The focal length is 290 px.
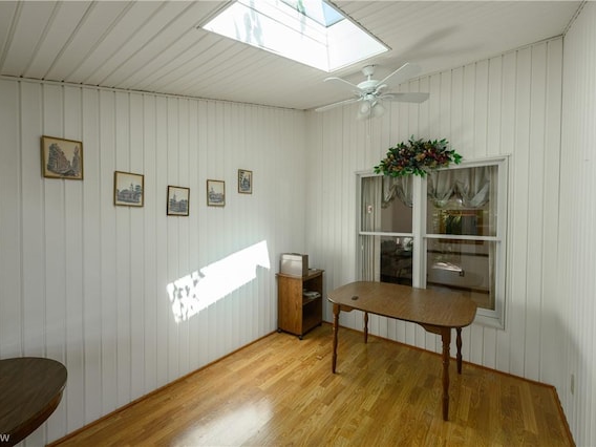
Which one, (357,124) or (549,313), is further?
(357,124)

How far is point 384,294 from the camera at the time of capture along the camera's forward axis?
9.57ft

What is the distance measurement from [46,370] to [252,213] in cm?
225

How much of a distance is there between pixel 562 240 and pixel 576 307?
636 mm

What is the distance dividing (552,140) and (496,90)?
651 mm

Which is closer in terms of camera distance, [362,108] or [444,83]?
[362,108]

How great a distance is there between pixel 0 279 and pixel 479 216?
392cm

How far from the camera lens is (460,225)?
3.13 meters

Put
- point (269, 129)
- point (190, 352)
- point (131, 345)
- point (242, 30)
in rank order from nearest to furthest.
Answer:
point (242, 30) < point (131, 345) < point (190, 352) < point (269, 129)

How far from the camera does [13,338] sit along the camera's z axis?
69.5 inches

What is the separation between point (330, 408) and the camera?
2339 mm

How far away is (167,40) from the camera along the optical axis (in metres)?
1.70

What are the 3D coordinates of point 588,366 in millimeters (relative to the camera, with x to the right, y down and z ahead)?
(1697, 841, 1799)

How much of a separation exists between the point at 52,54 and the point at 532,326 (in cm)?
411

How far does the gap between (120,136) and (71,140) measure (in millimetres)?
344

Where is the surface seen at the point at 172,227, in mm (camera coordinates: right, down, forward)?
(-1169, 34, 2633)

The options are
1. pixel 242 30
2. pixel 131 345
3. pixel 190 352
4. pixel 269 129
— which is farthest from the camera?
pixel 269 129

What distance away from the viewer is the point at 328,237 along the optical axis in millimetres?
4010

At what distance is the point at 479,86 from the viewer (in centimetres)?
288

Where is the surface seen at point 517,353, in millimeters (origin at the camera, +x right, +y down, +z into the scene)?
(2011, 1192, 2782)

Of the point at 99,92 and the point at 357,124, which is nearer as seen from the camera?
the point at 99,92

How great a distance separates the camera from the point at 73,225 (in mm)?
2014

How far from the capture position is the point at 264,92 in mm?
3017
